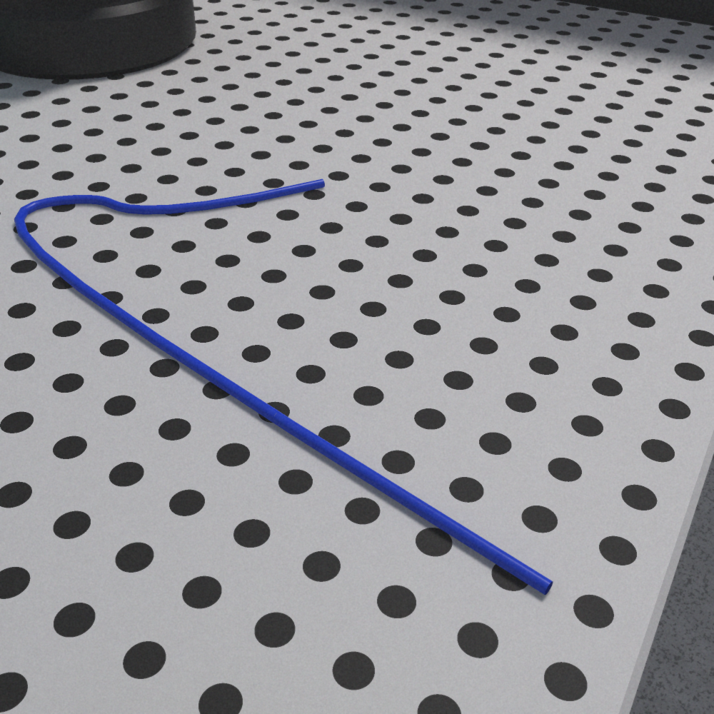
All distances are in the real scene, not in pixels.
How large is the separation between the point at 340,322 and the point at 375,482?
2.97 inches

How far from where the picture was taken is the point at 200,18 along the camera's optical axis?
53.6cm

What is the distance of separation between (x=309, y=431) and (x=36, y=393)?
0.274ft

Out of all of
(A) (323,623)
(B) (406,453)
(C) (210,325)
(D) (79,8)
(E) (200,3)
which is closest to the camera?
(A) (323,623)

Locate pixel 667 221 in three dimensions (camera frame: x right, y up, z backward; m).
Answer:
(0.123, 0.054, -0.339)

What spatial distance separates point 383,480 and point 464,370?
0.186ft

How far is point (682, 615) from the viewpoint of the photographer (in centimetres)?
131.0

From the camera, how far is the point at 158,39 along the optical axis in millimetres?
458

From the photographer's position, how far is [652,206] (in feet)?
1.144

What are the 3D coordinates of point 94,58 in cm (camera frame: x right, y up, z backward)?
(-13.6, 15.5, -44.2)

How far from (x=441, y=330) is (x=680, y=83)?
0.272 m

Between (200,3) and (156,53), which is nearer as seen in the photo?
(156,53)

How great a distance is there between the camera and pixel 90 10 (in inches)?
16.98

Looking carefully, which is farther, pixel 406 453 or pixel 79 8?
pixel 79 8

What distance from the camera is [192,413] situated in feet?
0.804

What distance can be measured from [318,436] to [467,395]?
4.9cm

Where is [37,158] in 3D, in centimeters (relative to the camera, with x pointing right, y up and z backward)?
(-14.1, 8.8, -37.5)

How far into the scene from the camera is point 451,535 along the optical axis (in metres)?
0.210

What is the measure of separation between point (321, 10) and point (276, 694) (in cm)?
47.9

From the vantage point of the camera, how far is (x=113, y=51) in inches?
17.47

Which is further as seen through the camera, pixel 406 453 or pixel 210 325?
pixel 210 325

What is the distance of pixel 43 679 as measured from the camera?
0.179m

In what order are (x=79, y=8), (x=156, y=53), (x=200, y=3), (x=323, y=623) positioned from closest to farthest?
(x=323, y=623) → (x=79, y=8) → (x=156, y=53) → (x=200, y=3)
